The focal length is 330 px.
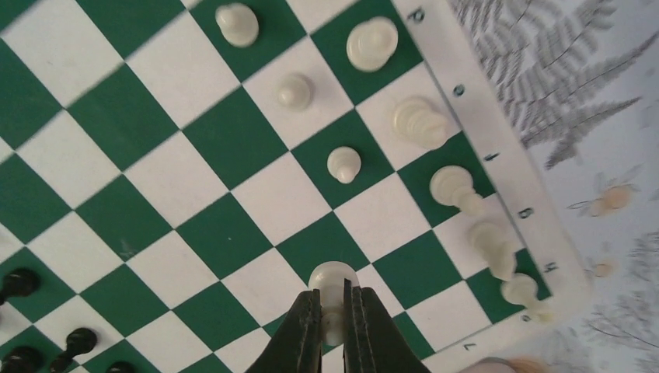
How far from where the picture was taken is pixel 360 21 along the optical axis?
14.3 centimetres

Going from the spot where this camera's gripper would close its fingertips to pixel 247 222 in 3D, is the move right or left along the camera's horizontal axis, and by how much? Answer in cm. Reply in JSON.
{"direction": "left", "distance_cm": 4.5}

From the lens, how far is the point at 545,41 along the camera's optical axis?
0.478 ft

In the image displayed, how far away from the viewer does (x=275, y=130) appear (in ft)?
0.516

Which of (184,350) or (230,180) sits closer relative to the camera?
(230,180)

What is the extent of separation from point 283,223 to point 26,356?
177 mm

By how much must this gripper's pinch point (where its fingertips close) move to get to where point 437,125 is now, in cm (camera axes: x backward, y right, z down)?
(-2.0, 3.5, -5.6)

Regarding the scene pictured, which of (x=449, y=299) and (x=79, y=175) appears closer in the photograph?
(x=79, y=175)

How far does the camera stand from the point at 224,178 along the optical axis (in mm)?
164

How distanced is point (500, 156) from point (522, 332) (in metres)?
0.109

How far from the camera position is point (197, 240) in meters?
0.175

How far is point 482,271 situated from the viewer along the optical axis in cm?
18.1

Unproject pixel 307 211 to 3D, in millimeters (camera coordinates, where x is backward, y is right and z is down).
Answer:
(-170, -12, 11)

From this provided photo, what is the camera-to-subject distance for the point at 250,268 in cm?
18.0

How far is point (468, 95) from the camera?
0.500ft

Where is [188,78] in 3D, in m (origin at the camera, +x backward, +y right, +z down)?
(-0.150, -0.064, -0.050)

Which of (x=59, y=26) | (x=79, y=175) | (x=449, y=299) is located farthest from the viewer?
(x=449, y=299)

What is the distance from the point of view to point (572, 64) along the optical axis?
14.9cm

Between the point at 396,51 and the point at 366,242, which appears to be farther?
the point at 366,242

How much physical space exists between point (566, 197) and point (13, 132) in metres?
0.273

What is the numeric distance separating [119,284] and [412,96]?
0.605 ft

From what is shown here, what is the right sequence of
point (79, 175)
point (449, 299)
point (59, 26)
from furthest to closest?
point (449, 299) > point (79, 175) > point (59, 26)

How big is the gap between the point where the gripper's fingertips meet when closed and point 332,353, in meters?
0.122

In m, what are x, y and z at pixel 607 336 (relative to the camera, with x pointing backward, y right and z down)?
(-0.196, 0.164, 0.088)

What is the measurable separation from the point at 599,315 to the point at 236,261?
0.210 metres

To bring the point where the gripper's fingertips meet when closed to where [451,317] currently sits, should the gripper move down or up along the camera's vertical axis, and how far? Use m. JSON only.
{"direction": "down", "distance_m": 0.040}

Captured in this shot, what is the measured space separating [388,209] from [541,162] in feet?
0.258
